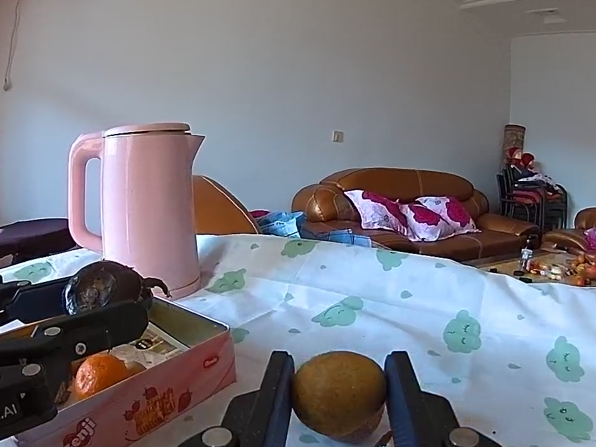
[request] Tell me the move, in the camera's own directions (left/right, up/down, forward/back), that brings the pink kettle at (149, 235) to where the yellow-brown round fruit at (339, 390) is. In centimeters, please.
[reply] right 23.7 cm, down 6.9 cm, back 35.0 cm
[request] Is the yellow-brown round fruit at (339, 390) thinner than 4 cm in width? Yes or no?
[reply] yes
